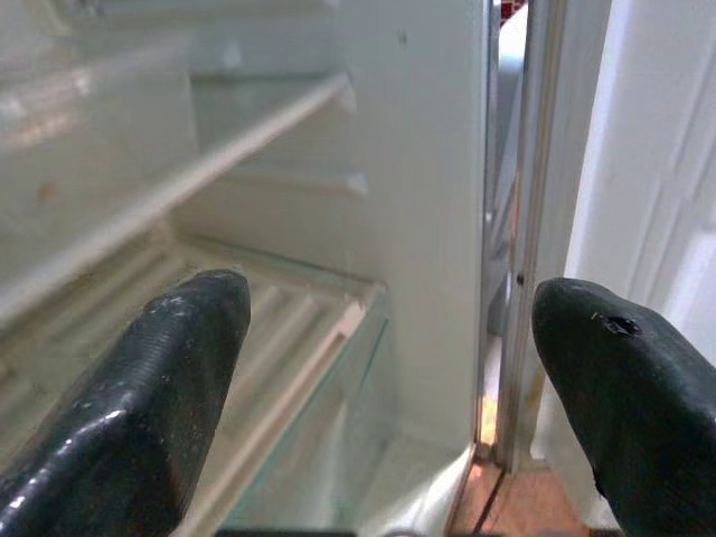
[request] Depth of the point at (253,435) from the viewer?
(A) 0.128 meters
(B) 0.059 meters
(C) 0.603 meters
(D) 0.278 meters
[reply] D
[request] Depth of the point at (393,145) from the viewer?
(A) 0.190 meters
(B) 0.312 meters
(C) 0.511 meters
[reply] B
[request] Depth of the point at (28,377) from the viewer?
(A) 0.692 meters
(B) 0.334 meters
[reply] B
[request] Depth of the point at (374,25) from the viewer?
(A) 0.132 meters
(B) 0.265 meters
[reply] B
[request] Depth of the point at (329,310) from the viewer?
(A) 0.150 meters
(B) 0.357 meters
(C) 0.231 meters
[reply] B
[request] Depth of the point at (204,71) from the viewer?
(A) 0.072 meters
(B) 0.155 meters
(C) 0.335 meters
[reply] C
